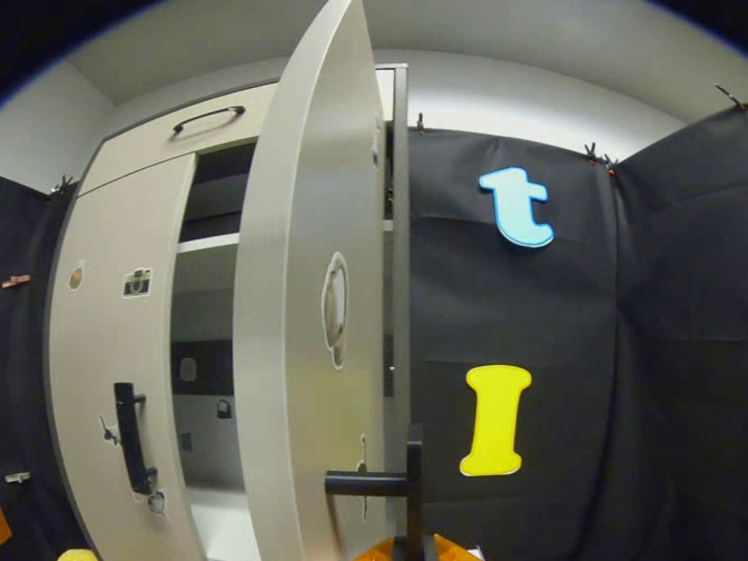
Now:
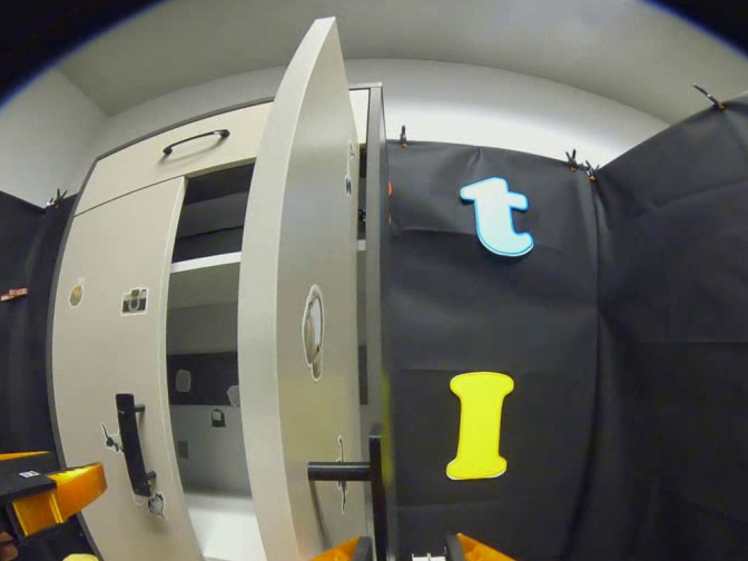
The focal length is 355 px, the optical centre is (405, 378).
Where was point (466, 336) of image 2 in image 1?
[483, 328]
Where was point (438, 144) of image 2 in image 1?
[455, 132]
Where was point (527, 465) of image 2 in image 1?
[541, 462]
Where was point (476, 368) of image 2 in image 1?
[493, 362]
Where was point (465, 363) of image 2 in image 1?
[482, 355]
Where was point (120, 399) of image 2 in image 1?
[119, 388]
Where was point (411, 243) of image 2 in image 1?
[428, 230]
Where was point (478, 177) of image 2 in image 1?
[496, 166]
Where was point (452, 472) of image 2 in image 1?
[466, 468]
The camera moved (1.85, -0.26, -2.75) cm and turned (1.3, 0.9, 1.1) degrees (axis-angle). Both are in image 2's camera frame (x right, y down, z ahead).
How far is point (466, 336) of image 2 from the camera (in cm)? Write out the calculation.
Match in image 1: (483, 328)
Lens distortion: too large to triangulate
Depth by eye ≈ 79.3 cm
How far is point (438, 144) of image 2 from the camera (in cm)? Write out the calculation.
Match in image 1: (455, 132)
Lens distortion: too large to triangulate
Depth by eye ≈ 77.4 cm
